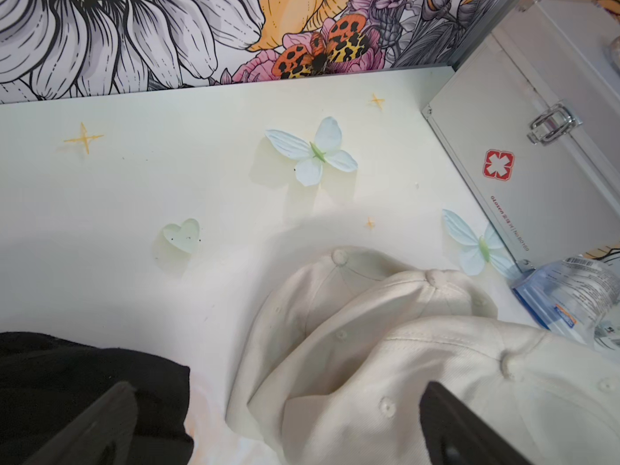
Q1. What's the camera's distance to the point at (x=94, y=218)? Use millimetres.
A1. around 253 mm

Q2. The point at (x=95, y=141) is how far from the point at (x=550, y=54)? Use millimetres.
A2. around 476 mm

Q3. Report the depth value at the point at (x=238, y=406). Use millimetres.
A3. around 237 mm

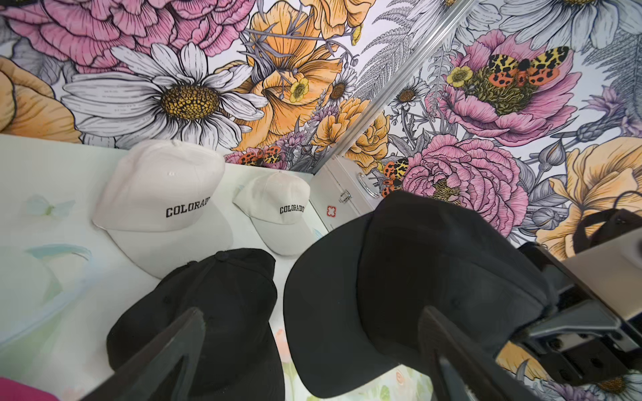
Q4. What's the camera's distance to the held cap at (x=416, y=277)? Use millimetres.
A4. around 186 mm

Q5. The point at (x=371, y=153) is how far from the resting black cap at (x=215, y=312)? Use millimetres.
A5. around 724 mm

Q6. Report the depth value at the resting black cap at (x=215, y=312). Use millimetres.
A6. around 249 mm

